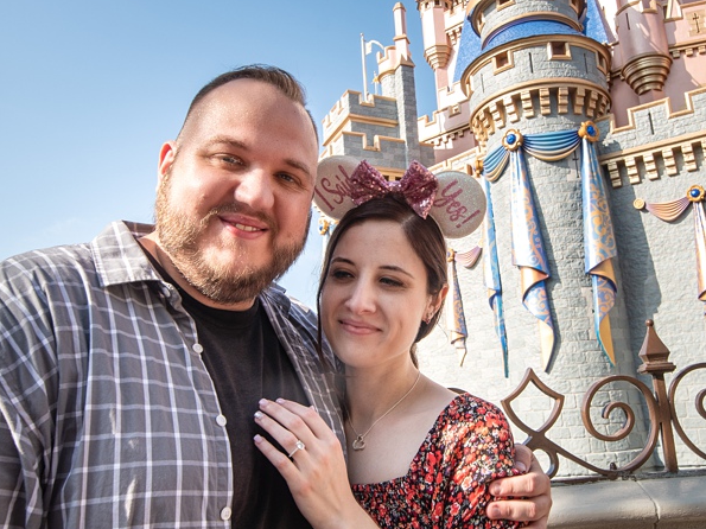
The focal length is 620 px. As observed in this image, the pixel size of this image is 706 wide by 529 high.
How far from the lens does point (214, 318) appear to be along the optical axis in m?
1.56

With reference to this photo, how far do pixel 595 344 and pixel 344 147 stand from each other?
711 cm

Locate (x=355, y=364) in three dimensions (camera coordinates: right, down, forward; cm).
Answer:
(2, 28, 176)

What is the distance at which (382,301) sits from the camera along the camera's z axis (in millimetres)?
1739

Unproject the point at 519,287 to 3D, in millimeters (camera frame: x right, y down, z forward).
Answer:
(3263, 441, 11649)

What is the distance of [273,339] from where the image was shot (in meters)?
1.71

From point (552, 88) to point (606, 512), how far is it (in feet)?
36.4

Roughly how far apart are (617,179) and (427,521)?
11852 millimetres

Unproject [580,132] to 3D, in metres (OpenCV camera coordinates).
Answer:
(4.55, -2.63, 11.67)

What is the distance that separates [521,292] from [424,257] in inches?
398

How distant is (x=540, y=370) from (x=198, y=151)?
10503mm

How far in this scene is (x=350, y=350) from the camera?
1728mm

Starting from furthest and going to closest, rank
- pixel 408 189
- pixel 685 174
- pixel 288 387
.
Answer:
pixel 685 174, pixel 408 189, pixel 288 387

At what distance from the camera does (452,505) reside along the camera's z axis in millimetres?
1426

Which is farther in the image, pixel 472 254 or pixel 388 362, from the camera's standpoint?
pixel 472 254

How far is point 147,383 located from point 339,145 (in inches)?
534

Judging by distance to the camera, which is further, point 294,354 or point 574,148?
point 574,148

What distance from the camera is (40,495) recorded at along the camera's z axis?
116 centimetres

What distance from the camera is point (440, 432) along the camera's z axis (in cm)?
156

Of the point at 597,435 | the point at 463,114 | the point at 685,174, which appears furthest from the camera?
the point at 463,114

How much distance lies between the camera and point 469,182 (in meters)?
2.19

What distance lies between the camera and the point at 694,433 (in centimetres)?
1059

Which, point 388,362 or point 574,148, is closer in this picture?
point 388,362
